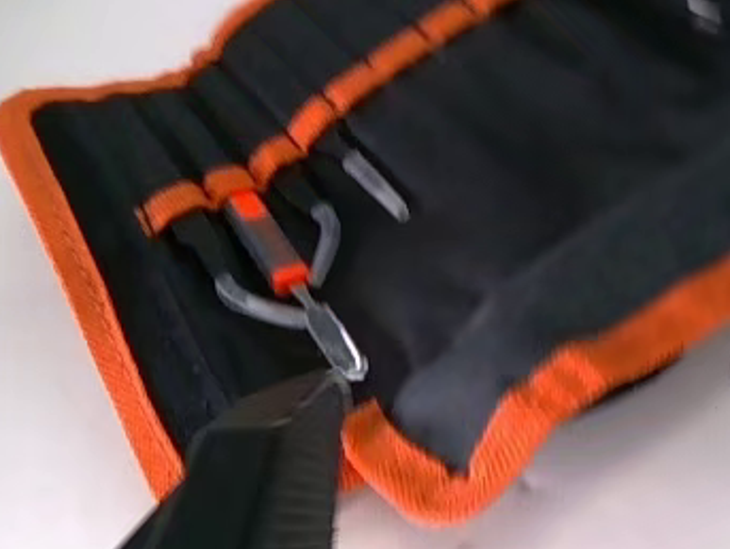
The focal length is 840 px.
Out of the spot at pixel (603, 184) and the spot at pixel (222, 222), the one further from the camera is the spot at pixel (222, 222).
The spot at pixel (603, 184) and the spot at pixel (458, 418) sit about 6.5 cm from each other.
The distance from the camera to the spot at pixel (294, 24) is 26.3 cm.
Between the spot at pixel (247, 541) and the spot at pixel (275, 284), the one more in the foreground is the spot at pixel (247, 541).
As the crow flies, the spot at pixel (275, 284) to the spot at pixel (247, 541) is 14.1 cm.
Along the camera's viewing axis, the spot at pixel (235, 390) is 18.7 cm out.
